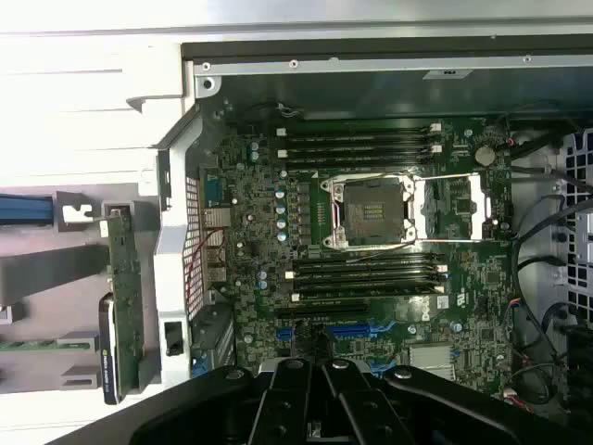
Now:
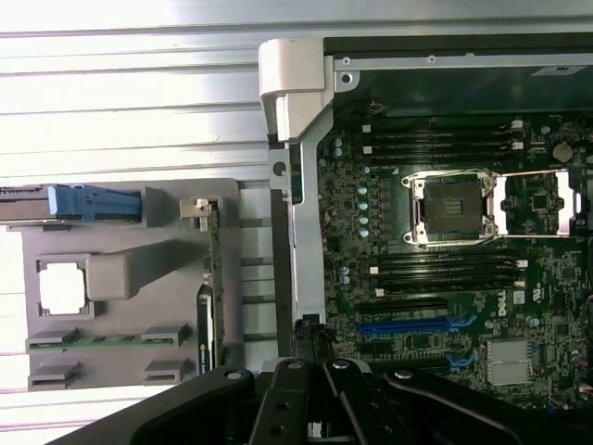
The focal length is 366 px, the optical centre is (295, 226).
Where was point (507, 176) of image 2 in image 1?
[425, 180]
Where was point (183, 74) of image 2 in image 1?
[104, 78]
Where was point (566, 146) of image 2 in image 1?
[488, 150]
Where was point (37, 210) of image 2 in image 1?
out of view
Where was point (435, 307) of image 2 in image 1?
[357, 312]
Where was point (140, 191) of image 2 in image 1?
[51, 195]
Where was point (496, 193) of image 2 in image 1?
[416, 197]
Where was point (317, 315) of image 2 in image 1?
[179, 323]
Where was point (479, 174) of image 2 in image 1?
[400, 178]
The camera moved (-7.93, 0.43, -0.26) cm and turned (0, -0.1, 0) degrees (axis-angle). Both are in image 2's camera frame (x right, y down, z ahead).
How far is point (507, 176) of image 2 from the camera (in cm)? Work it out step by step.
Match in image 1: (425, 180)
Lens distortion: small
Without the rotation = (425, 180) rotated by (0, 0.1, 0) degrees = (426, 180)
Disparity in x = 426 - 507 = -81 px
Pixels from centre = 426 - 295 = 131 px
Depth = (focal length * move right - pixels from centre * move ahead) / disparity = (366 * (-7.93) - 131 * (-0.26)) / (-81) = (-2902.38 - (-34.06)) / (-81) = -2868.32 / (-81) = 35.4 cm
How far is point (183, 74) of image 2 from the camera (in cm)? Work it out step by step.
Match in image 1: (104, 78)
Lens distortion: small
Without the rotation = (104, 78) rotated by (0, 0.1, 0) degrees = (105, 78)
Disparity in x = 105 - 183 = -78 px
Pixels from centre = 105 - 295 = -190 px
Depth = (focal length * move right - pixels from centre * move ahead) / disparity = (366 * (-7.93) - (-190) * (-0.26)) / (-78) = (-2902.38 - 49.4) / (-78) = -2951.78 / (-78) = 37.8 cm
